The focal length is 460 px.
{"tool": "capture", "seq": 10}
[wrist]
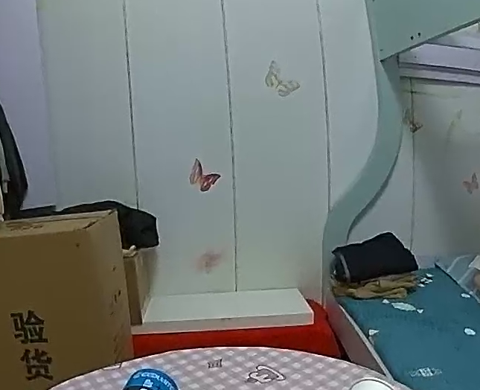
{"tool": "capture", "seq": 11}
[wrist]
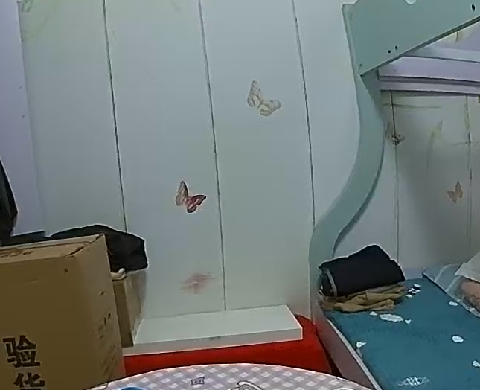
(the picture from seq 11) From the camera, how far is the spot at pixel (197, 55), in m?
About 1.87 m
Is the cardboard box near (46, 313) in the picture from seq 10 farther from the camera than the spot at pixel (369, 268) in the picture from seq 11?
No
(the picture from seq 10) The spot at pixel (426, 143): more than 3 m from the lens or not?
No
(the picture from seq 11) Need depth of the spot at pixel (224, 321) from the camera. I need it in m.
About 1.80 m
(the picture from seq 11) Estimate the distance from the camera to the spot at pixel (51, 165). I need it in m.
About 1.83 m
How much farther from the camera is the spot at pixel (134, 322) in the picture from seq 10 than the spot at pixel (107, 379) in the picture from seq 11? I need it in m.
0.34 m
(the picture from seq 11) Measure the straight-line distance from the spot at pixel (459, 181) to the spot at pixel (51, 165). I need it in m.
About 1.82 m
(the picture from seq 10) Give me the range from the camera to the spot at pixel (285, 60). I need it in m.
About 1.86 m
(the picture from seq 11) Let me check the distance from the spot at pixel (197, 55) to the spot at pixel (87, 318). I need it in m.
About 1.18 m
